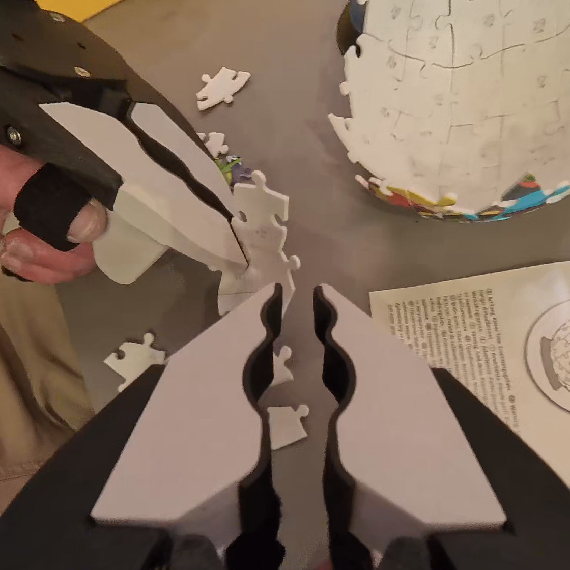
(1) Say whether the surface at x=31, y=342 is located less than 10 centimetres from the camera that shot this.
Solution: Nope.
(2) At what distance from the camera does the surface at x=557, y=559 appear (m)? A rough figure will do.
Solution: 0.05 metres.
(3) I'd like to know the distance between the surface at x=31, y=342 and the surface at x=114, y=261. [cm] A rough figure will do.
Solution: 15 centimetres.
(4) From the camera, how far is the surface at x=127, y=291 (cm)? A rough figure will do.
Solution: 25 centimetres.
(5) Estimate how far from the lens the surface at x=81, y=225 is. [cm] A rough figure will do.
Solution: 17 centimetres.
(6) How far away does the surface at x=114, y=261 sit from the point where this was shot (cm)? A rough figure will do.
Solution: 19 centimetres.
